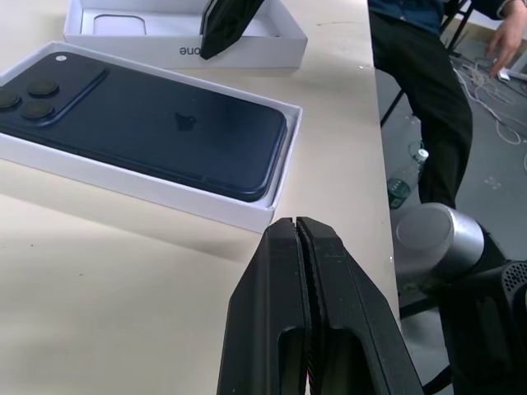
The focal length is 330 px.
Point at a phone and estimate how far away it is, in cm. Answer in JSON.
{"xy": [48, 107], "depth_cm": 15.8}
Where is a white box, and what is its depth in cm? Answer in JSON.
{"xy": [253, 217], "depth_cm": 15.4}
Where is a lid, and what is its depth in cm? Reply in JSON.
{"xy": [226, 20], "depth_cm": 21.9}
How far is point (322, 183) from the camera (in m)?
0.197
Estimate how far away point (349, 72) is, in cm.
29.2
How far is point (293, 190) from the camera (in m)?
0.188
